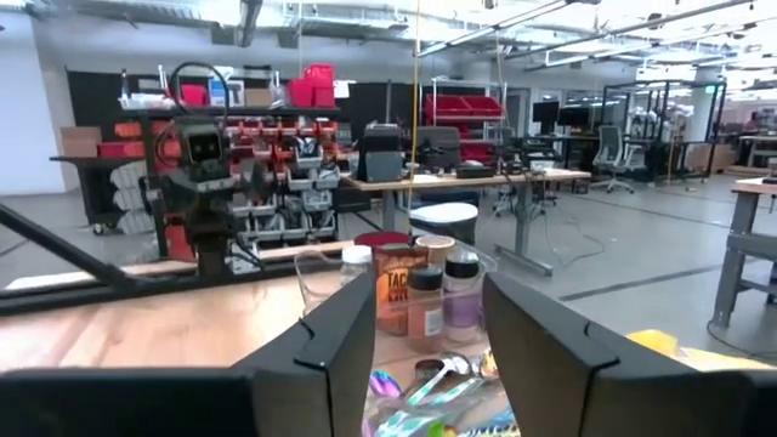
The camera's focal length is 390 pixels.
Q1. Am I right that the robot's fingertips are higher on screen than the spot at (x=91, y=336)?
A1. yes

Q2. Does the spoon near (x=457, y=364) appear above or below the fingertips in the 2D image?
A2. below

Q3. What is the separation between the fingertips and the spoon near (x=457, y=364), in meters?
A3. 0.381 m

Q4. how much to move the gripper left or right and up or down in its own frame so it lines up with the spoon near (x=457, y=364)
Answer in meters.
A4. 0.066 m to the right and 0.261 m down

